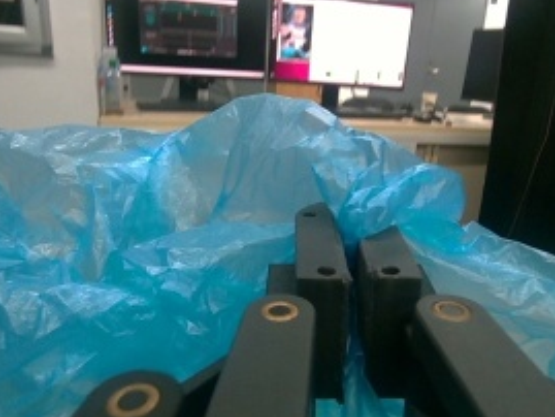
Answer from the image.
The monitors at x=294, y=36 and pixel x=551, y=9: which is further from the camera?
(A) pixel x=551, y=9
(B) the monitors at x=294, y=36
B
closer to camera: pixel x=58, y=85 or pixel x=423, y=44?
(A) pixel x=423, y=44
(B) pixel x=58, y=85
B
closer to camera: pixel x=376, y=354 or pixel x=518, y=203?
(A) pixel x=376, y=354
(B) pixel x=518, y=203
A
How much further from the camera does pixel x=419, y=44 appear to be than pixel x=549, y=38?
(A) 6.81 meters
(B) 3.17 meters
B
Measure pixel x=423, y=44 to the monitors at x=294, y=36, straight line.
(A) 3.18 meters
(B) 1.68 meters
A
